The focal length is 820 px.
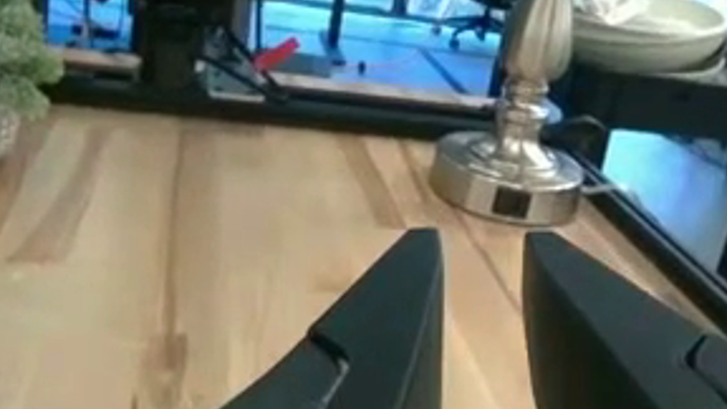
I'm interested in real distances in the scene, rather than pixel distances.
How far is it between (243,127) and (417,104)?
7.69 inches

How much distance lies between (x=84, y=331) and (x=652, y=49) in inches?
44.27

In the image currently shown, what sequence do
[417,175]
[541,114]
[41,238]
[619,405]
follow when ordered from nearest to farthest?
[619,405] → [41,238] → [541,114] → [417,175]

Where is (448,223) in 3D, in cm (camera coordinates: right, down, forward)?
(6.5, 1.3, 62.5)

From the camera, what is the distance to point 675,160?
3.16 meters

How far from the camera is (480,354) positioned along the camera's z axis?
18.26 inches

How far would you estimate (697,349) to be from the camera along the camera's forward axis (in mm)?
71

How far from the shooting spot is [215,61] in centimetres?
76.7

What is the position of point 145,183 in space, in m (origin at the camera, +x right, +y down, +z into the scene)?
(-0.154, -0.017, 0.601)

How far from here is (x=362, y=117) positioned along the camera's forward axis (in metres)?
0.79

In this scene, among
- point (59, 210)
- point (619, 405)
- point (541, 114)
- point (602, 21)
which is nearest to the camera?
point (619, 405)

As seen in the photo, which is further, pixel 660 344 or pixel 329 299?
pixel 329 299

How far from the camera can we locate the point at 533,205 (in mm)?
638

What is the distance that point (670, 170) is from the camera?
9.995 feet

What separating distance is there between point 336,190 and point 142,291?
0.21 m

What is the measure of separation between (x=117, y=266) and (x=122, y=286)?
23 millimetres

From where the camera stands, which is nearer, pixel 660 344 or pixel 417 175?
pixel 660 344

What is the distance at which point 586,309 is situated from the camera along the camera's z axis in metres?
0.08

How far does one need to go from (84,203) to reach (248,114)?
0.23 meters

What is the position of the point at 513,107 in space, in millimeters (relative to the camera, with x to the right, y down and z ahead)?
(122, -79, 659)

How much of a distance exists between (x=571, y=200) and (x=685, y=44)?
799mm

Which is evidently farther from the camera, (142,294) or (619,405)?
(142,294)

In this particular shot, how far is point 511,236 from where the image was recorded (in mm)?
618
